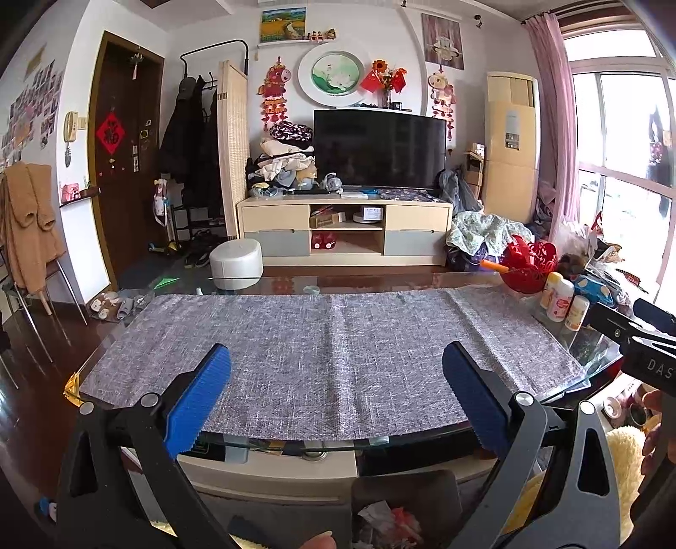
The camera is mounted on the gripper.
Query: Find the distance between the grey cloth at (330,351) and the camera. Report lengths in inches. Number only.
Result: 18.1
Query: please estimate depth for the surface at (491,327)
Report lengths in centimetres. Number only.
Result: 50.7
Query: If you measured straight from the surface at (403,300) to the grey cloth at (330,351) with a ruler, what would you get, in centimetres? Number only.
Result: 25.4
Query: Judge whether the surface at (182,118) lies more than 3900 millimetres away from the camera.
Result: no
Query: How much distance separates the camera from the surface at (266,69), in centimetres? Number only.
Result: 165.5
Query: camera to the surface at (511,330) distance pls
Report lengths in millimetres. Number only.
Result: 489
